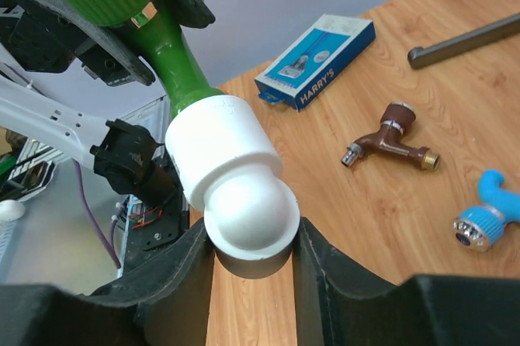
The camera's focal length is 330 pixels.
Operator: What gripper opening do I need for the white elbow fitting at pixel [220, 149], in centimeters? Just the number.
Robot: 3.7
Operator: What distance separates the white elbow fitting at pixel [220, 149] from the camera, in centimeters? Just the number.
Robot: 11.9
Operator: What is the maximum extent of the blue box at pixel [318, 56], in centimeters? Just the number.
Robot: 20.9
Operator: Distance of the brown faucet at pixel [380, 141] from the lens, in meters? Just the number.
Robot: 0.417
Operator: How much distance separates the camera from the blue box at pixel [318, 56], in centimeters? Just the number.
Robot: 55.9
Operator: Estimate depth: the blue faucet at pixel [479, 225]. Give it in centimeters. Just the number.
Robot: 30.0
